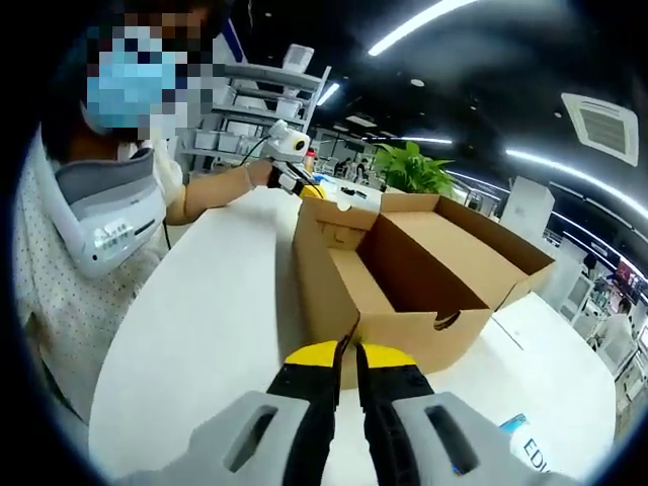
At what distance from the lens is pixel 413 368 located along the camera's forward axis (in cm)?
7.8

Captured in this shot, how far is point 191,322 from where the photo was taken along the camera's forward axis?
155mm

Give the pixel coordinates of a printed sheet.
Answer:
[529,441]

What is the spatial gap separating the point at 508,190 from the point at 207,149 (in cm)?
612.5

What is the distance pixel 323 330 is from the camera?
0.522 ft

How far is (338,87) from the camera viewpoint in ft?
11.895

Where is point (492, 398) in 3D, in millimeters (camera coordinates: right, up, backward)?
(184, -185, -159)

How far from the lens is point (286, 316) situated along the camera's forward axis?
8.49 inches

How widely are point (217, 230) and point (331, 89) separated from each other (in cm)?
482.3

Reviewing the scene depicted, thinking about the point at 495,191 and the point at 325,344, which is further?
the point at 495,191

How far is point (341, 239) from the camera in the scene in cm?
39.3

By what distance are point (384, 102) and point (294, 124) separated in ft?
8.756

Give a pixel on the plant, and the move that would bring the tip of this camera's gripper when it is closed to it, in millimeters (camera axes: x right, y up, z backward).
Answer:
(413, 168), offset (265, 356, -618)

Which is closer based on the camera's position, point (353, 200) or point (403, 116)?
point (353, 200)

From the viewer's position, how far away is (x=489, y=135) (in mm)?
2905

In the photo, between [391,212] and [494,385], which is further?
[391,212]

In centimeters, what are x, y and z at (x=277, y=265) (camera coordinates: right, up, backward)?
(-9.2, -2.7, -30.1)

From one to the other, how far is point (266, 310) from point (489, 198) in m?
5.721

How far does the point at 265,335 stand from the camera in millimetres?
181

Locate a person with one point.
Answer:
(51, 294)
